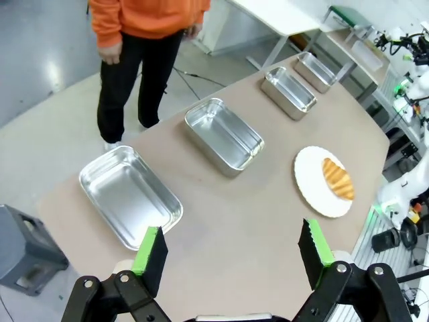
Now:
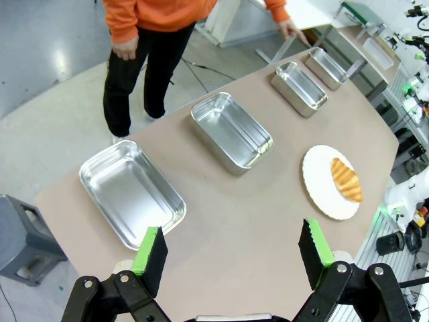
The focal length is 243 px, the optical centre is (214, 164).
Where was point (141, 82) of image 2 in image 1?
[135, 93]
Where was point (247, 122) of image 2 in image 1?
[238, 126]
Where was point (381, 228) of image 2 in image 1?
[376, 226]
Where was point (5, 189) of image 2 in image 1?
[4, 199]
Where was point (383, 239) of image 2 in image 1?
[379, 237]
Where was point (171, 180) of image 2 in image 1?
[167, 184]
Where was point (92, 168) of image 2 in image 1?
[91, 173]
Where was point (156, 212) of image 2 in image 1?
[154, 215]
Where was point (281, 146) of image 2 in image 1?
[273, 148]
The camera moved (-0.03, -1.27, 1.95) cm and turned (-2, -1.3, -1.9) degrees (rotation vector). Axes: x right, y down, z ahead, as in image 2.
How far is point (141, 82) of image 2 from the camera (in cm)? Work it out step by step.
Match in image 1: (135, 93)
Lens distortion: too large to triangulate
Estimated depth ~ 163.5 cm
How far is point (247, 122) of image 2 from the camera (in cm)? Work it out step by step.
Match in image 1: (238, 126)
Lens distortion: small
Corrected for the turn = (238, 126) rotated by (2, 1.3, 1.9) degrees = (245, 118)
Shift in y = 118 - 122 = -4 px, too small to triangulate
Estimated depth ~ 58.0 cm
